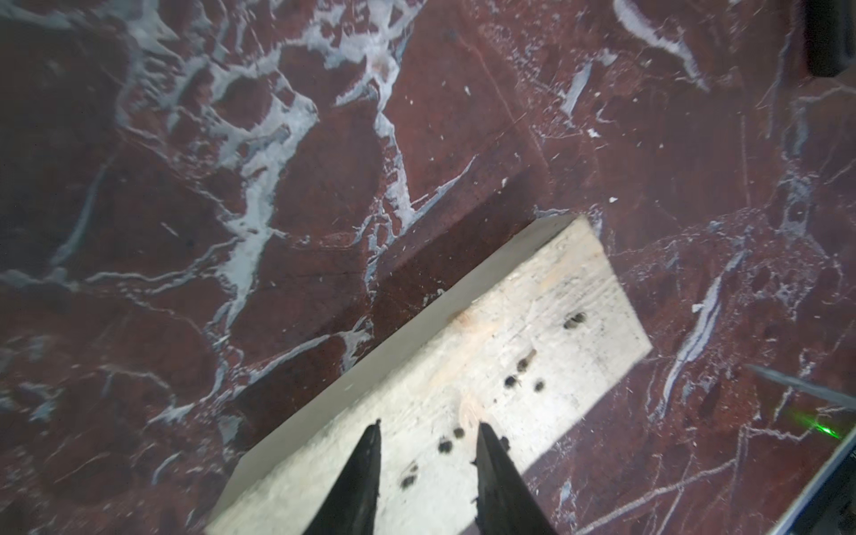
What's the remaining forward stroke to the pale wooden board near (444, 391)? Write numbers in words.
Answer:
Thirty-three millimetres.
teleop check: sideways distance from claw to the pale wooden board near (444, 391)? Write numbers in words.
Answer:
Right eight millimetres.
